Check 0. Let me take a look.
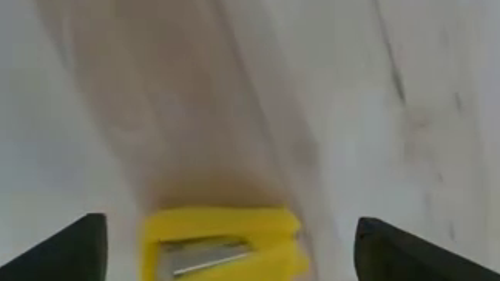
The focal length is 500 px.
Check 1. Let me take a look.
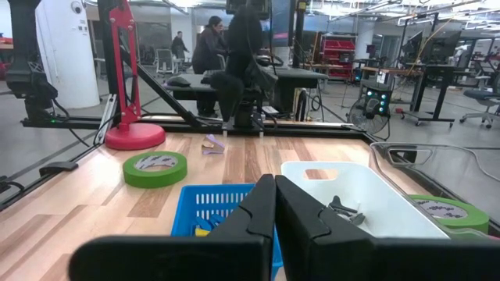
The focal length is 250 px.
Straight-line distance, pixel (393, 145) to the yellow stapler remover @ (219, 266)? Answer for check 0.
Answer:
50 mm
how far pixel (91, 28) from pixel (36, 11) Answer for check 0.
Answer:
11 mm
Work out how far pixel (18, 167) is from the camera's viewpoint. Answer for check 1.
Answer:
1984 mm
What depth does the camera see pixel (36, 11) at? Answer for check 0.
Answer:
95 mm
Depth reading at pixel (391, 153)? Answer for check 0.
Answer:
124 mm
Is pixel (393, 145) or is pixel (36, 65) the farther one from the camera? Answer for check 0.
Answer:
pixel (393, 145)
